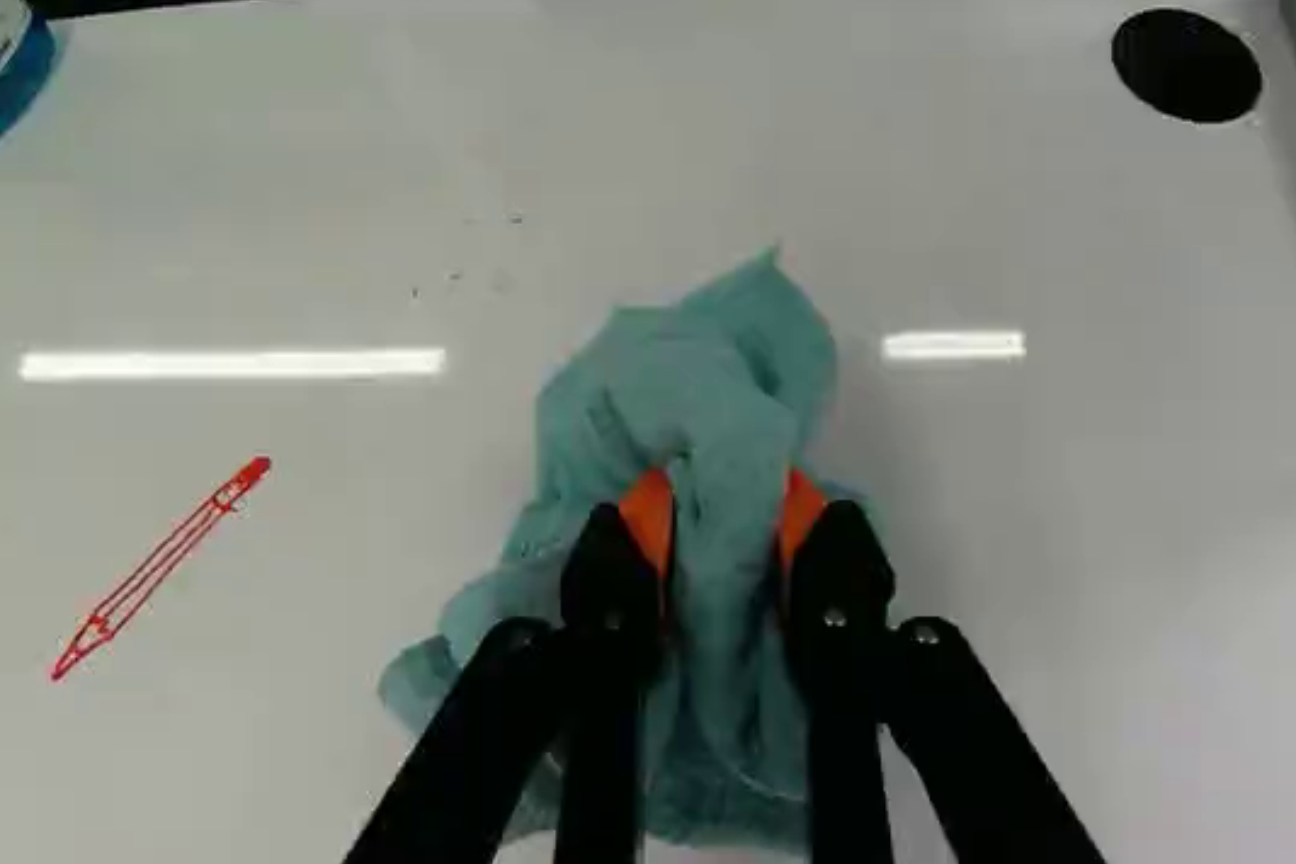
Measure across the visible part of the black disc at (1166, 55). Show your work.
True span ≈ 8.9 cm
Opposite edges: (1118, 31), (1257, 101)
Apparent span = √((1257 - 1118)² + (101 - 31)²) = 156 px
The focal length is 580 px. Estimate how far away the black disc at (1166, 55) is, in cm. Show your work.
Depth = focal length · true span / apparent span = 580 · 8.9 / 156 = 33.1 cm
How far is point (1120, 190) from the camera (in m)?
0.31
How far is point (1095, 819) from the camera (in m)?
0.22
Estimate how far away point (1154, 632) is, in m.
0.24
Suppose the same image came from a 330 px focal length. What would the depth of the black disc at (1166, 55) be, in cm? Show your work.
Depth = focal length · true span / apparent span = 330 · 8.9 / 156 = 18.8 cm
